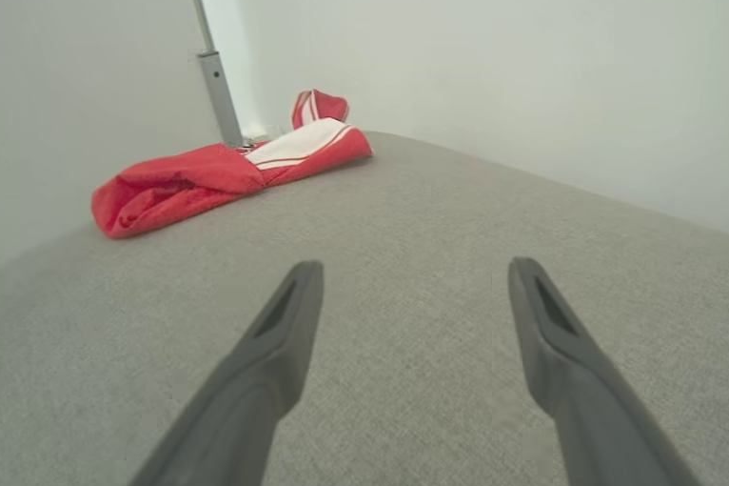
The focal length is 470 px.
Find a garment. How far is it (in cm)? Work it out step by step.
Position in the image: (221, 172)
Opposite edges: (92, 207), (344, 122)
Size in the image = √((344 - 92)² + (207 - 122)²) = 266 px
Real size ≈ 24.9 cm
Depth = focal length · real size / size in the image = 470 · 24.9 / 266 = 44.0 cm
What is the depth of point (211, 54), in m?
1.04
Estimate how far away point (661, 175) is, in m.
0.54
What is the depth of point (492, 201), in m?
0.40
